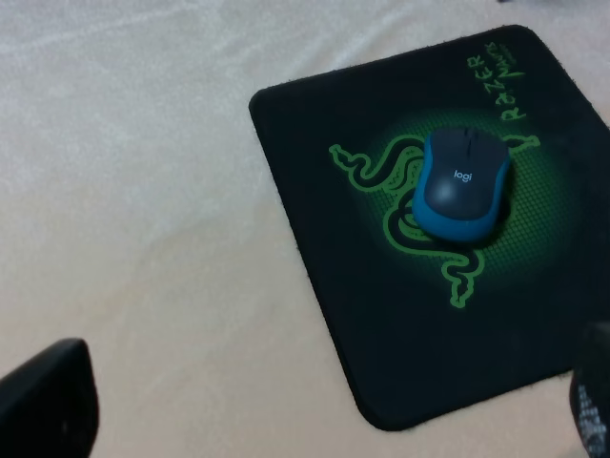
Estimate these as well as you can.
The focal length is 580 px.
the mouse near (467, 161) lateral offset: Right: 10 cm.
